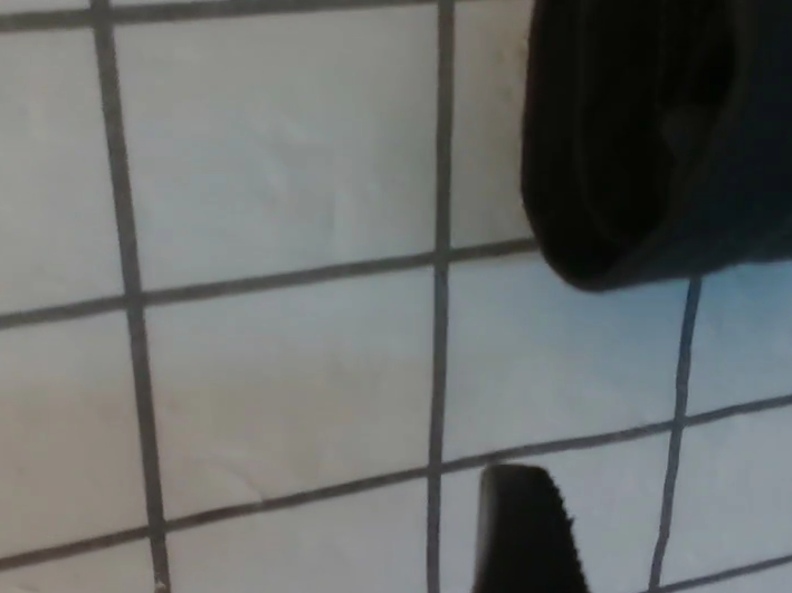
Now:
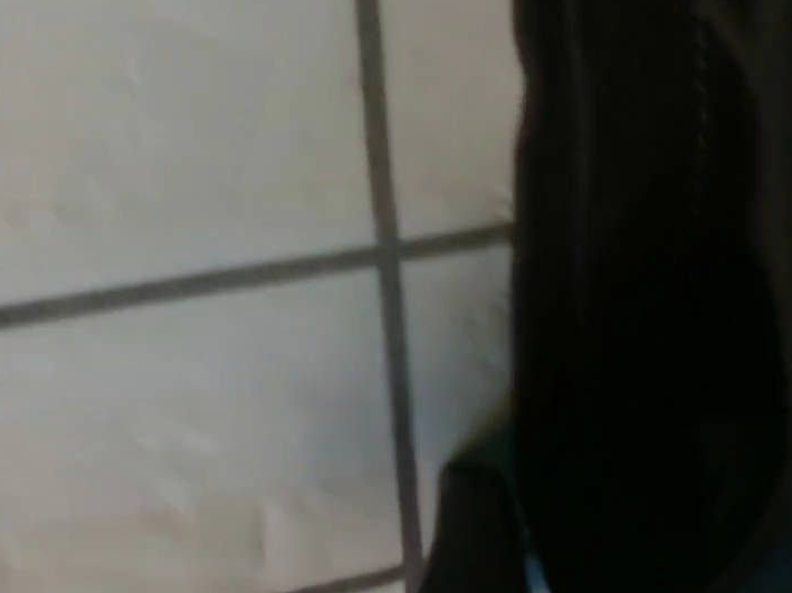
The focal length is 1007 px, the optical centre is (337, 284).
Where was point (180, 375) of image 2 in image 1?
[309, 77]
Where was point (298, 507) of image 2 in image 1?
[383, 195]
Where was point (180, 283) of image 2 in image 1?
[316, 3]
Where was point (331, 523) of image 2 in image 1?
[405, 211]
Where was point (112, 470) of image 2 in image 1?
[255, 148]
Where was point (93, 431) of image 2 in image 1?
[245, 115]
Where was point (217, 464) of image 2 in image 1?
[329, 152]
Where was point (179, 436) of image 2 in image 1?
[304, 126]
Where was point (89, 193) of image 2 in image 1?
out of view
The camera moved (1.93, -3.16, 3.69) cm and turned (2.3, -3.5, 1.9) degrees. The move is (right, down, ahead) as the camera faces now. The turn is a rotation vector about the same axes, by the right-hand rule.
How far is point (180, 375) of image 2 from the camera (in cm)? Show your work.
In image 1: (309, 77)
Lens distortion: small
With the camera's turn undone = (309, 77) rotated by (-2.3, 3.5, -1.9) degrees = (364, 119)
Shift in y = 119 - 375 = -256 px
Pixels from centre = 119 - 284 = -165 px
Depth = (focal length * move down - pixels from centre * move ahead) / shift = (1007 * (-3.16) - (-165) * 3.69) / (-256) = (-3182.12 - (-608.85)) / (-256) = -2573.27 / (-256) = 10.1 cm
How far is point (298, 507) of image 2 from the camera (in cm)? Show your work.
In image 1: (383, 195)
Lens distortion: small
With the camera's turn undone = (383, 195) rotated by (-2.3, 3.5, -1.9) degrees = (442, 233)
Shift in y = 233 - 507 = -274 px
Pixels from centre = 233 - 284 = -51 px
Depth = (focal length * move down - pixels from centre * move ahead) / shift = (1007 * (-3.16) - (-51) * 3.69) / (-274) = (-3182.12 - (-188.19)) / (-274) = -2993.93 / (-274) = 10.9 cm
